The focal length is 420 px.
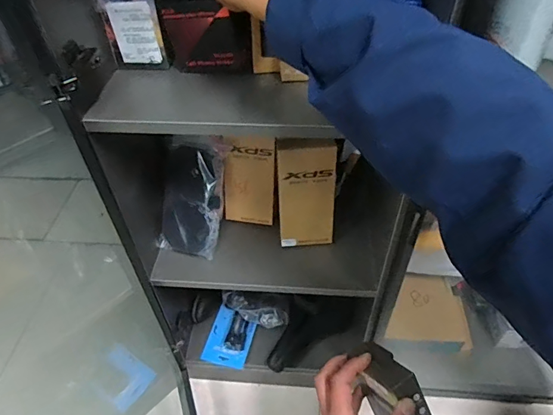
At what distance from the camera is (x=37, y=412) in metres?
0.772

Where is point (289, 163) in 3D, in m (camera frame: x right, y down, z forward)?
(0.019, -0.067, 0.640)

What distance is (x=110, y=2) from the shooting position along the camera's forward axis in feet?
1.594

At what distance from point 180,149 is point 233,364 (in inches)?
19.58

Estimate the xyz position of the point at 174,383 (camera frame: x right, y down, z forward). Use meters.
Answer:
(-0.225, 0.387, 0.926)

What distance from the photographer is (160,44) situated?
1.711 ft

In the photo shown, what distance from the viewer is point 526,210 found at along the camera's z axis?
0.811 ft

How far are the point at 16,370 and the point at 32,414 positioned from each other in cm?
8.4

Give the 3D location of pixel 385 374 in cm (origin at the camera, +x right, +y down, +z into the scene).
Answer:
(12.8, 19.7, 49.7)

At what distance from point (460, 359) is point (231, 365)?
0.478 meters

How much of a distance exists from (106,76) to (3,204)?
1.204 m

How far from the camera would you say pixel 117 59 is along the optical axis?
53.8 cm

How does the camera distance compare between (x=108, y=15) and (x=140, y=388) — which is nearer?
(x=108, y=15)

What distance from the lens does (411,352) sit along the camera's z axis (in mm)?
905

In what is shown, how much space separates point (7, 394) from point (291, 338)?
548 mm

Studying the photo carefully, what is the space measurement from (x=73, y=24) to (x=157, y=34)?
3.78 inches

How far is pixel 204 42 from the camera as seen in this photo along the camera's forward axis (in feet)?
1.682

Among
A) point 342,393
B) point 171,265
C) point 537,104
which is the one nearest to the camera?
point 537,104

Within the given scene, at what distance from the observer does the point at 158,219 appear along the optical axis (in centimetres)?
72.6

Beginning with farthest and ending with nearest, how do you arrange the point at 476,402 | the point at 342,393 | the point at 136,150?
the point at 476,402 > the point at 136,150 > the point at 342,393

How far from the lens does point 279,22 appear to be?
349mm

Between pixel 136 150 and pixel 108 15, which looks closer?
pixel 108 15

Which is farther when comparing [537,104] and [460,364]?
[460,364]
